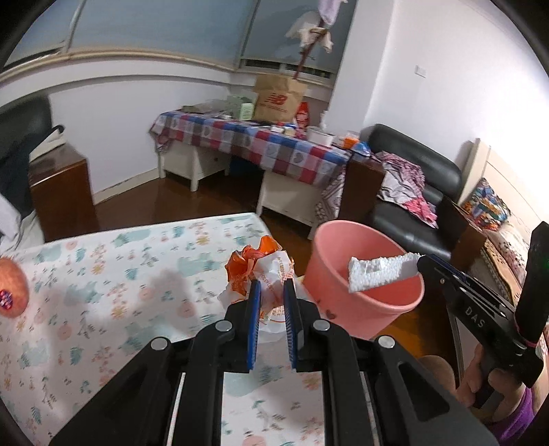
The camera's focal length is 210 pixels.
Question: I want to know how far the wrapper at (261, 274) is from the camera. In mm, please. Answer in a sentence.
Answer: The wrapper at (261, 274) is at a depth of 130 mm.

Question: Pixel (174, 332) and the table at (103, 274): distance? In mm, please. Answer in a sentence.
Answer: Measured point to point, pixel (174, 332) and the table at (103, 274) are 137 mm apart.

Question: Report the depth value at the bin at (363, 312). In mm, please. Answer in a sentence.
Answer: The bin at (363, 312) has a depth from the camera of 260 mm.

Question: how far between the wrapper at (261, 274) and the bin at (363, 312)
In mm, please. Answer in a sentence.
Answer: Going straight from the wrapper at (261, 274) to the bin at (363, 312) covers 204 mm.

Question: What depth does the camera see pixel (174, 332) at? In mm, please. Answer in a sentence.
Answer: The camera is separated from pixel (174, 332) by 199 mm.

